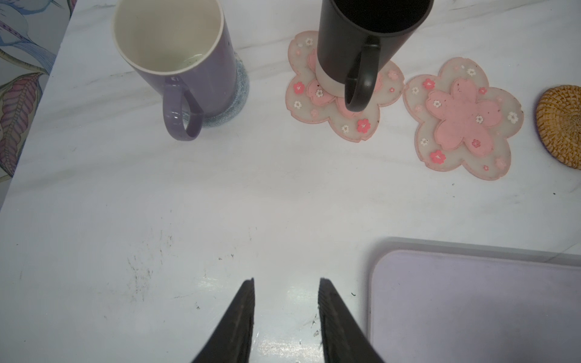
Is 'go right' good advice for getting the gripper to the black mug, judging by the camera view?
yes
Does the left half of the photo contain less or more of the pink flower coaster located at (469, 115) than the right half?
less
